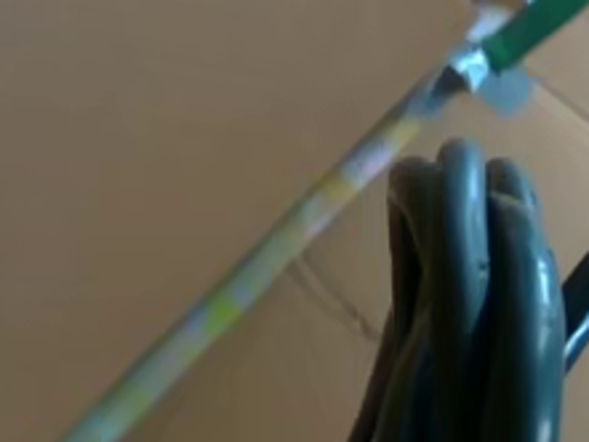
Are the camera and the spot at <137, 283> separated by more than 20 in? yes
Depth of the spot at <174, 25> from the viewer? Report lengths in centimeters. The depth is 65.9 cm.
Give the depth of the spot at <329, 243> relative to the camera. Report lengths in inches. 36.7 in from the camera.
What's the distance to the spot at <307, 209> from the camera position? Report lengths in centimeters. Approximately 93.8 cm.
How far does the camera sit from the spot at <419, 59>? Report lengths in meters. Approximately 0.854 m.
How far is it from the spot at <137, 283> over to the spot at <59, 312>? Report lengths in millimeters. Around 72 mm.
